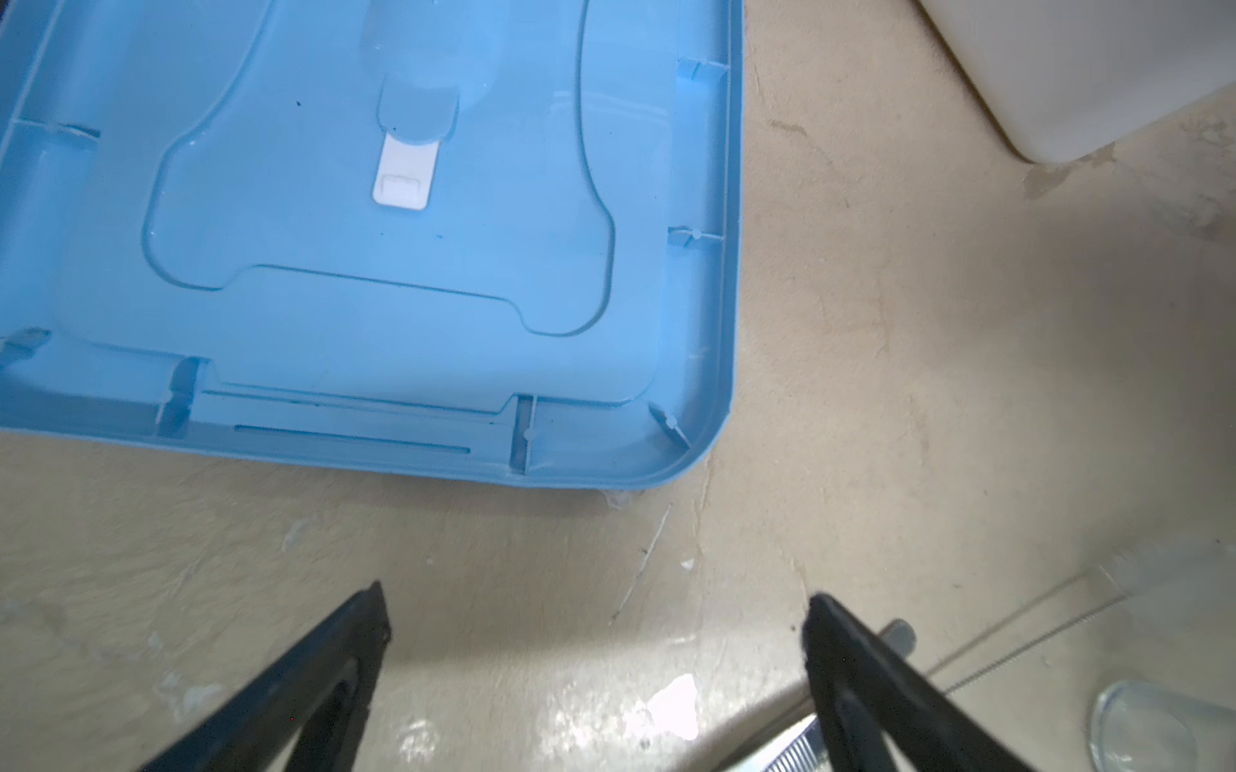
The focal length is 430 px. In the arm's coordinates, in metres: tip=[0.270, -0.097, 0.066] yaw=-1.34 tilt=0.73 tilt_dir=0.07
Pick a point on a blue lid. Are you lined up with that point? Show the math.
Blue lid: pixel (371, 229)
Where the gripper would land if lowered vertically: (567, 577)
Gap right in the image ≈ -0.072 m
Gap up in the image ≈ 0.110 m
Image right, in the arm's axes = (cos(yaw), sin(yaw)) = (cos(-1.34), sin(-1.34)) = (0.229, -0.973)
Image up, in the arm's axes = (-sin(yaw), cos(yaw)) = (0.973, 0.229)
Move = gap right × image right + gap up × image up = -0.072 × (0.229, -0.973) + 0.110 × (0.973, 0.229) = (0.091, 0.095) m
Goal = tip + move = (0.270, -0.097) + (0.091, 0.095) = (0.361, -0.002) m
Distance to move = √(0.091² + 0.095²) = 0.132 m
Lined up (within 0.02 m)? 0.132 ≥ 0.02, so no
